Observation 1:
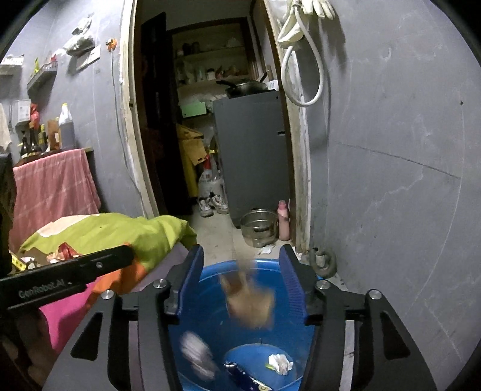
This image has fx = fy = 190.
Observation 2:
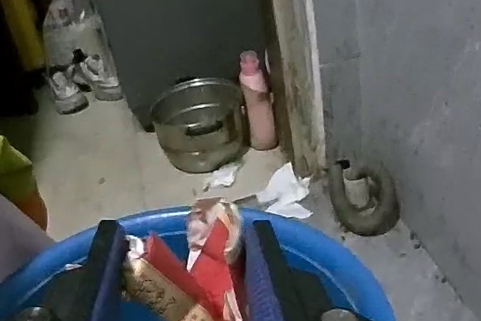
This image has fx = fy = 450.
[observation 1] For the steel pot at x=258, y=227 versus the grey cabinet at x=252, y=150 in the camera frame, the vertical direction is down.
